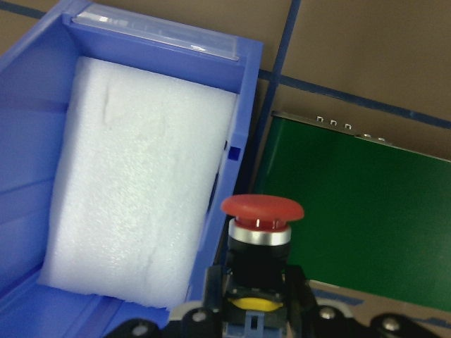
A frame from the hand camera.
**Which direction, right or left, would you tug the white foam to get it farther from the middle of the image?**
Left

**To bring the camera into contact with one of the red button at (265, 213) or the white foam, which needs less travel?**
The red button

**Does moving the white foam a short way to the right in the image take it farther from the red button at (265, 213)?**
No

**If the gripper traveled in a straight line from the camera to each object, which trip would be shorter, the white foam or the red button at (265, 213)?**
The red button

